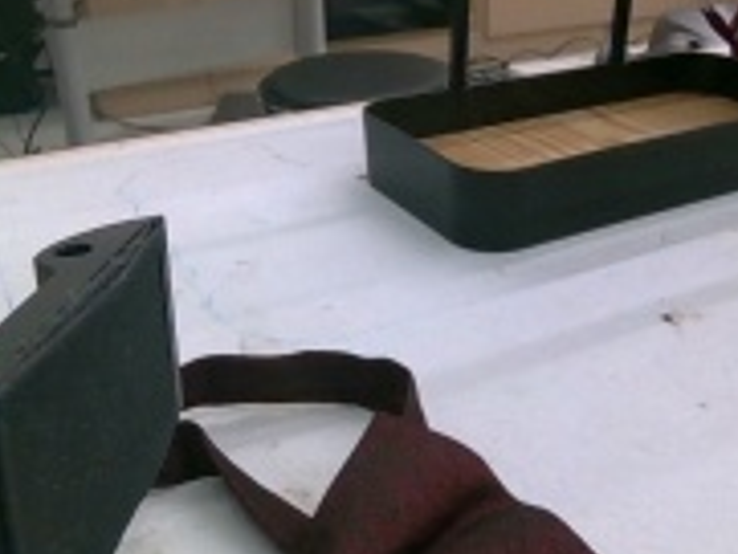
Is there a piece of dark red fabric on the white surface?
Yes, there is.
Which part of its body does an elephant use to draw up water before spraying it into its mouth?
Its trunk
Between the wooden-floored tray at pixel [605, 160] and the spot at pixel [540, 437], what's closest to the camera?
spot at pixel [540, 437]
What is the depth value of the spot at pixel [356, 6] in cm? Digits only.
275.5
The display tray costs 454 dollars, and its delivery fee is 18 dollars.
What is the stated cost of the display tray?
The display tray costs 454 dollars.
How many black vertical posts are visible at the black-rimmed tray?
Two
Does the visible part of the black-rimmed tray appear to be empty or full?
The visible part of the tray appears to be empty.
